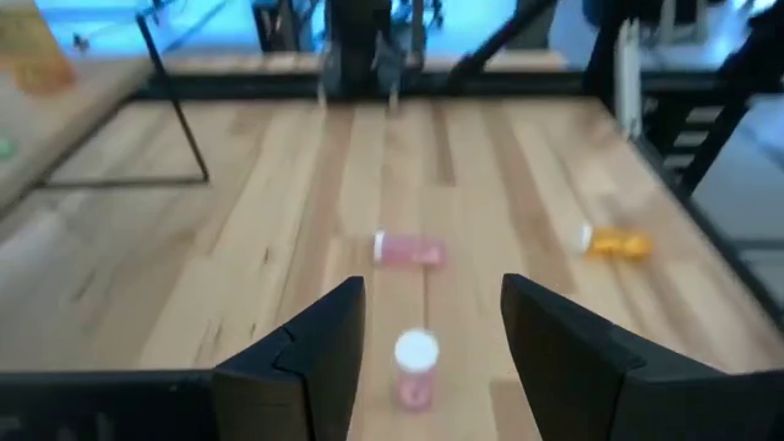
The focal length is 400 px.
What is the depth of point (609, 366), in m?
0.06
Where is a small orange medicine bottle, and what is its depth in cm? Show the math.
Pixel: (605, 240)
Endpoints: (581, 238), (651, 245)
Size in the image = sqrt((651 - 581)**2 + (245 - 238)**2) = 70 px
Actual size ~ 6.4 cm
Distance from the camera = focal length * actual size / size in the image = 400 * 6.4 / 70 = 36.6 cm
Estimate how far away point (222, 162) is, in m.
0.49
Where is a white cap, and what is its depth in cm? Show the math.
Pixel: (418, 343)
Endpoints: (416, 330), (416, 373)
Size in the image = 373 - 330 = 43 px
Actual size ~ 2.5 cm
Distance from the camera = focal length * actual size / size in the image = 400 * 2.5 / 43 = 23.3 cm
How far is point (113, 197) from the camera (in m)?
0.44
